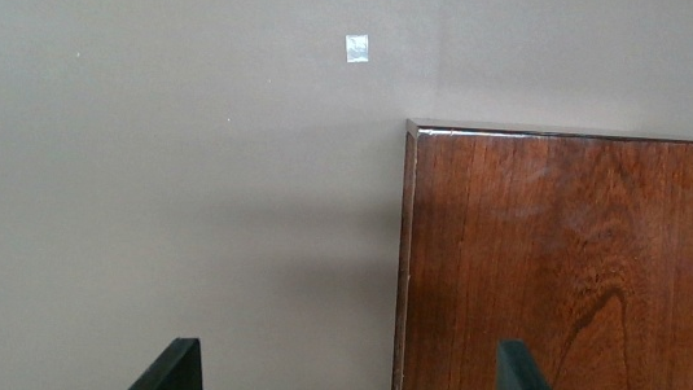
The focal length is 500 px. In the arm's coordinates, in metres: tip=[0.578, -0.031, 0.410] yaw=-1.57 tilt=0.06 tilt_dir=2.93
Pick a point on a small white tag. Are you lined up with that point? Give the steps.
Small white tag: pixel (356, 42)
Spot straight below the gripper: (378, 169)
Offset right in the image ≈ -0.021 m
Offset up in the image ≈ 0.144 m
Image right, in the arm's axes = (cos(yaw), sin(yaw)) = (cos(-1.57), sin(-1.57)) = (0.001, -1.000)
Image up, in the arm's axes = (-sin(yaw), cos(yaw)) = (1.000, 0.001)
Move = offset right × image right + offset up × image up = -0.021 × (0.001, -1.000) + 0.144 × (1.000, 0.001) = (0.144, 0.021) m
New position = tip + move = (0.578, -0.031) + (0.144, 0.021) = (0.722, -0.010) m
Distance to move = √(0.144² + 0.021²) = 0.146 m
Lined up (within 0.02 m)? 0.146 ≥ 0.02, so no
